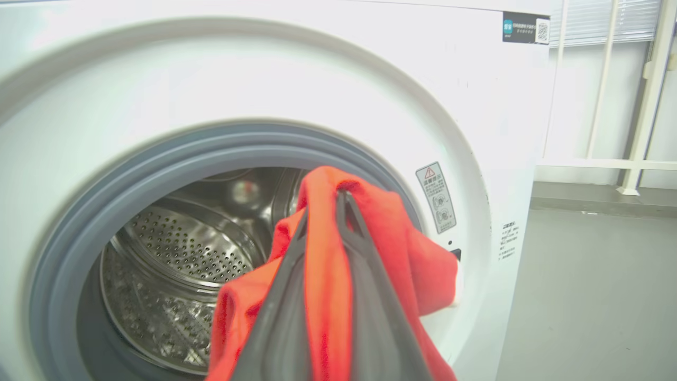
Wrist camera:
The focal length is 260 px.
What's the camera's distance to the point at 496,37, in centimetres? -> Roughly 22.3 centimetres.
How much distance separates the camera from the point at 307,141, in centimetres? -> It's 20.5 centimetres away.
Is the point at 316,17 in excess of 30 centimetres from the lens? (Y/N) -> N.
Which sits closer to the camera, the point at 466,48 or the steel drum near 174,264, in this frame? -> I'd say the point at 466,48.
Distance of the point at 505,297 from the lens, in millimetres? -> Somewhere near 333 millimetres.
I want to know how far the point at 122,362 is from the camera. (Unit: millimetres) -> 248 millimetres.
